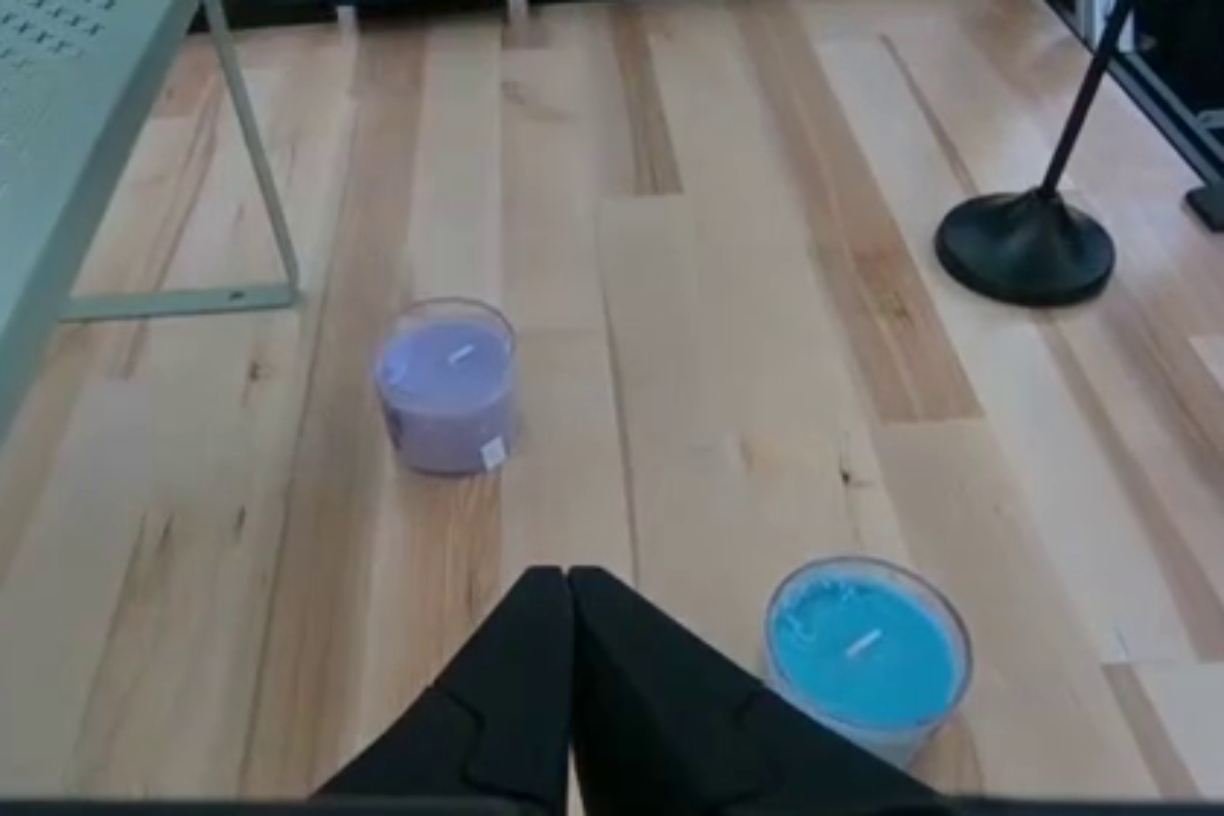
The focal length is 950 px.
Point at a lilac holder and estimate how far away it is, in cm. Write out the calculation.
Pixel: (441, 383)
Opposite edges: (377, 386), (517, 386)
Size in pixels = 517 - 377 = 140 px
Actual size ~ 5.1 cm
Distance from the camera = focal length * actual size / size in pixels = 950 * 5.1 / 140 = 34.6 cm
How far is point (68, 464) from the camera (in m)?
0.386
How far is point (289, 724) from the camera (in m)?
0.302
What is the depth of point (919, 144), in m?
0.481
